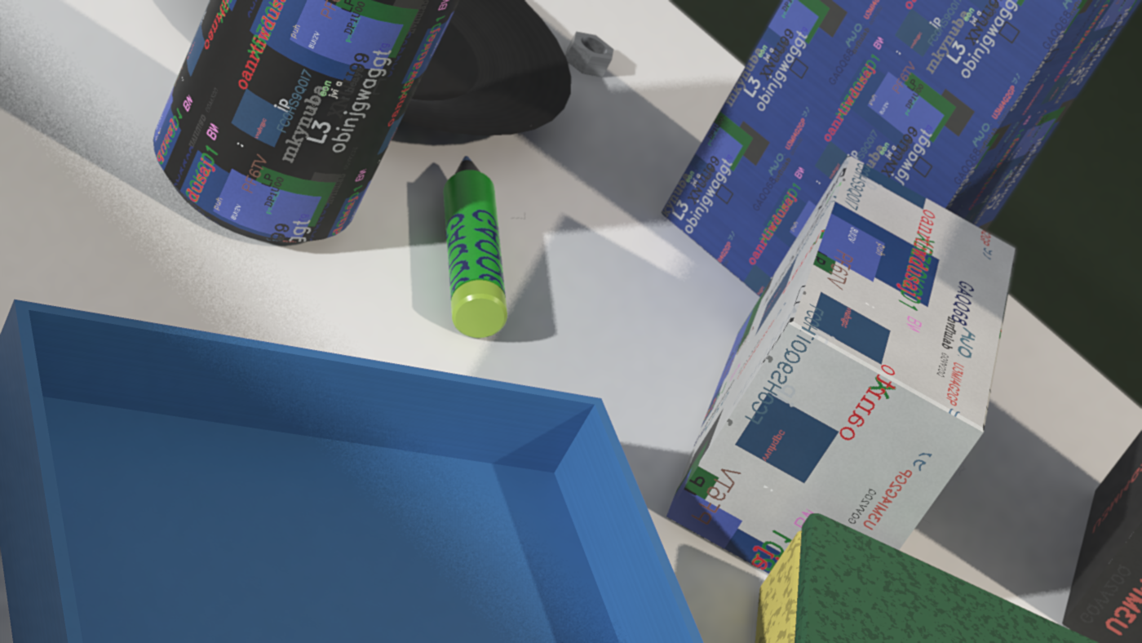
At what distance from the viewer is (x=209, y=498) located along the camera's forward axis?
0.59 metres

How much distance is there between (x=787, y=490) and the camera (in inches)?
26.12

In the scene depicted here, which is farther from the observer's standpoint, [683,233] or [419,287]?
[683,233]

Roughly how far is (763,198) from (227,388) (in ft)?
0.81

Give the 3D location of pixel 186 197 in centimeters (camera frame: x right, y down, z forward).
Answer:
(-11.4, -3.7, 68.8)

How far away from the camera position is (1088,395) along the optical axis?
33.69 inches

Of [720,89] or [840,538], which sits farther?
[720,89]

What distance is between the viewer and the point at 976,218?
2.612 feet

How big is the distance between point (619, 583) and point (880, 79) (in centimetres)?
21.8

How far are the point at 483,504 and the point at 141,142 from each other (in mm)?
166

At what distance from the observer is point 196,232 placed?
0.69 m

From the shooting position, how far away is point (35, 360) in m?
0.56

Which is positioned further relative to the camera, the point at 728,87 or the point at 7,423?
the point at 728,87

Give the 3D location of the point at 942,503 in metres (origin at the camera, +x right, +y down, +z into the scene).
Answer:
(0.121, 0.059, 0.752)

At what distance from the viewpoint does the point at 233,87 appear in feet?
2.19

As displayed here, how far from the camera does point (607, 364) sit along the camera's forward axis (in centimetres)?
72.9

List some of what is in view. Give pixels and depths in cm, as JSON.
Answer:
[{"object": "box", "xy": [852, 374], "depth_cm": 64.1}]

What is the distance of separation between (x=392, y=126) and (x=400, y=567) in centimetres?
14.8
